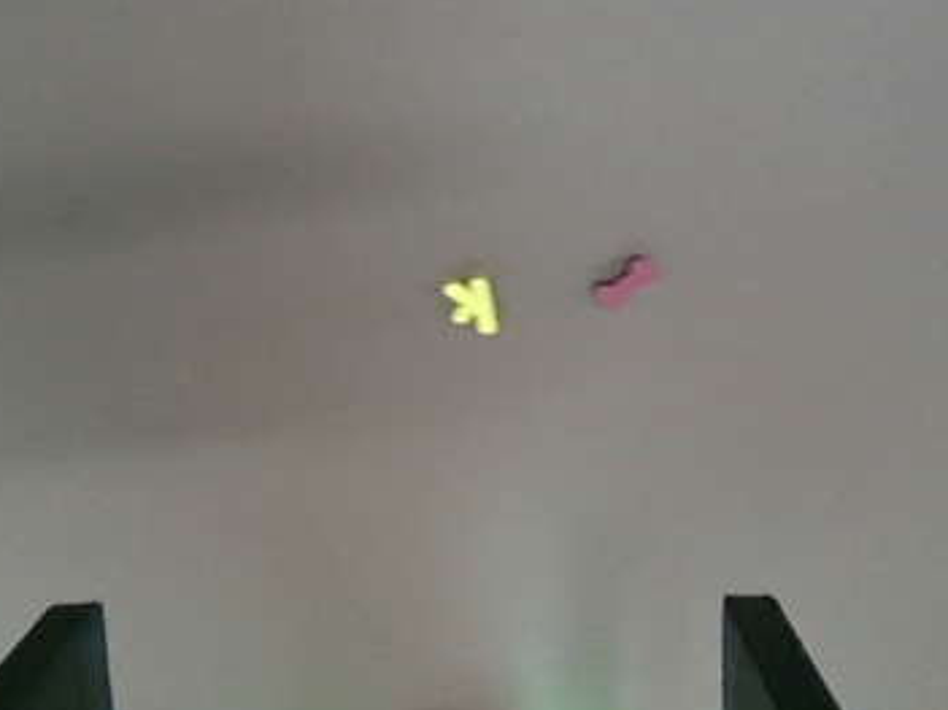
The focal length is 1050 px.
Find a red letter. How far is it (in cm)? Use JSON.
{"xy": [627, 282], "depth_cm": 55.8}
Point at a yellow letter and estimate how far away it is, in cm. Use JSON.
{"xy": [471, 303], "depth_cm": 55.4}
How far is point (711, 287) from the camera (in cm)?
56.8
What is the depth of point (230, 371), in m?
0.563
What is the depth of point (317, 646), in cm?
64.6
